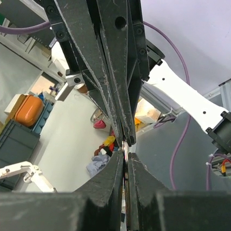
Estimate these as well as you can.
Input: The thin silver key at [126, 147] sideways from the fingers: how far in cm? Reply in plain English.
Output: 0.1cm to the right.
